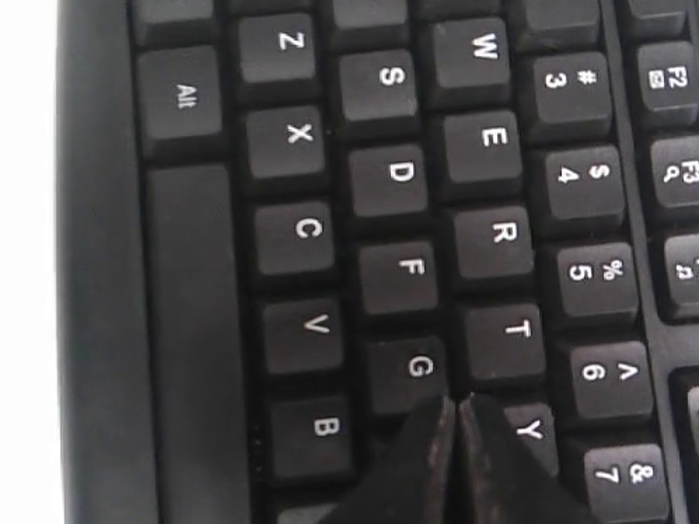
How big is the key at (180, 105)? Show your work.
Actual size ~ 2.1 cm
Edges: (175, 50), (186, 159)
Size in the image = sqrt((186 - 175)**2 + (159 - 50)**2) = 110 px
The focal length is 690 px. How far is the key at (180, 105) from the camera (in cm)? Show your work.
Depth = focal length * actual size / size in the image = 690 * 2.1 / 110 = 13.2 cm
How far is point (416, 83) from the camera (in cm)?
13.5
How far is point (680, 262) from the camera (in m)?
0.129
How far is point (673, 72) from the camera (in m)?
0.134
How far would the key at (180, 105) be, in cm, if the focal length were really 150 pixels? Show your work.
Depth = focal length * actual size / size in the image = 150 * 2.1 / 110 = 2.9 cm
